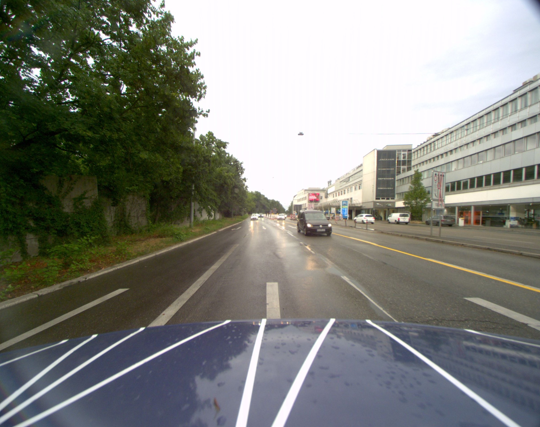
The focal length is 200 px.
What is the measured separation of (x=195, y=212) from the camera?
21.4 m

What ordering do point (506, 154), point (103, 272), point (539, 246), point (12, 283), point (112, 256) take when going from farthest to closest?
point (506, 154)
point (539, 246)
point (112, 256)
point (103, 272)
point (12, 283)

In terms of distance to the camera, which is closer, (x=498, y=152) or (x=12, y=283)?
(x=12, y=283)

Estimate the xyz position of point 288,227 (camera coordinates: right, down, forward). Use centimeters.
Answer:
(205, 160, 2352)

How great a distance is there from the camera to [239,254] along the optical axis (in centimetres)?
835

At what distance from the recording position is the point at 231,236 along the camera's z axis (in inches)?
621

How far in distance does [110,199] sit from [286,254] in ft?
31.3

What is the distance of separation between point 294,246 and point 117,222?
35.2 ft

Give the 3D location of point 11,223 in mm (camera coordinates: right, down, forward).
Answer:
(-8410, 330, 6352)

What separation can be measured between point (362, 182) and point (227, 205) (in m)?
46.5

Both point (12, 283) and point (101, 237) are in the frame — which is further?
point (101, 237)

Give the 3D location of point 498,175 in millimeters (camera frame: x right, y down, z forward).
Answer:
(31613, -5241, 29208)

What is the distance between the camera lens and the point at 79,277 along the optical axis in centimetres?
561

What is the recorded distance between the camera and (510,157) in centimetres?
2583

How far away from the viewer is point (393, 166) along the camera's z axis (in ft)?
178

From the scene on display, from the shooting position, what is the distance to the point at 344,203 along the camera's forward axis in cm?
5927

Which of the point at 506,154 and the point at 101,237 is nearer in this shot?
the point at 101,237

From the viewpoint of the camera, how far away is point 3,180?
614cm

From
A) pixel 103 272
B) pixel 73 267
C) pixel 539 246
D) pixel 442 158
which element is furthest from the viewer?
pixel 442 158

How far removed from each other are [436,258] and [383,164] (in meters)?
55.1

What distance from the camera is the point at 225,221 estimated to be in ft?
103

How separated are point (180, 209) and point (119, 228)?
6691 mm

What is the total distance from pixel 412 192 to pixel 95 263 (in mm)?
46887
